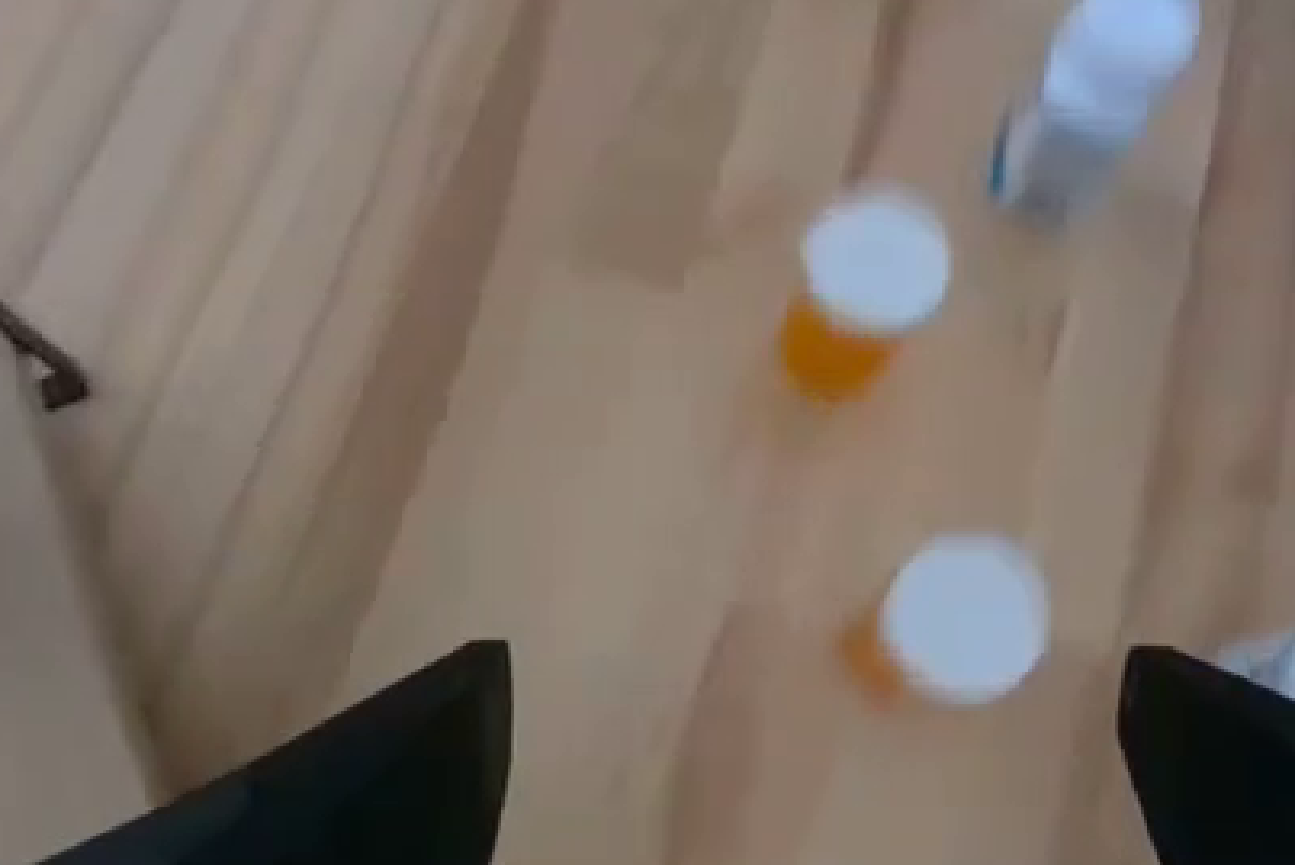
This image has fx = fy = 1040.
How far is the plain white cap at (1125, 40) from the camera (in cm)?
33.2
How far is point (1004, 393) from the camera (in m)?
0.381
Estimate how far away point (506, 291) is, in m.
0.366
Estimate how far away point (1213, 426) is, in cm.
38.9
